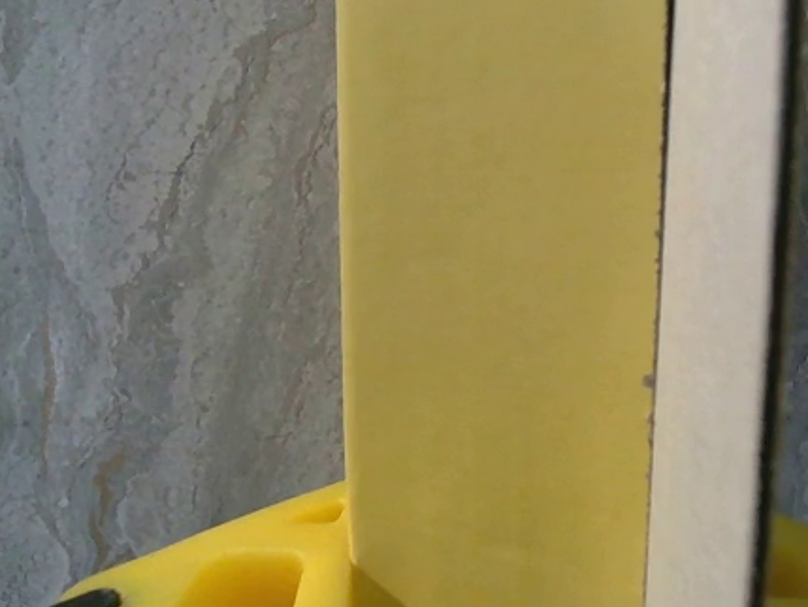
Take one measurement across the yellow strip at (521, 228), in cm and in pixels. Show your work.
True size ≈ 2.7 cm
Opposite edges: (341, 228), (656, 228)
Apparent size = 656 - 341 = 315 px
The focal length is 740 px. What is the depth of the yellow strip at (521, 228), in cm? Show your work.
Depth = focal length · true size / apparent size = 740 · 2.7 / 315 = 6.3 cm
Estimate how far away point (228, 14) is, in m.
0.190
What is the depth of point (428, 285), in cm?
6.4
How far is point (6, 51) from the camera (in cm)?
18.4
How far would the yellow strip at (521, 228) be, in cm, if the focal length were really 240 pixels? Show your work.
Depth = focal length · true size / apparent size = 240 · 2.7 / 315 = 2.1 cm
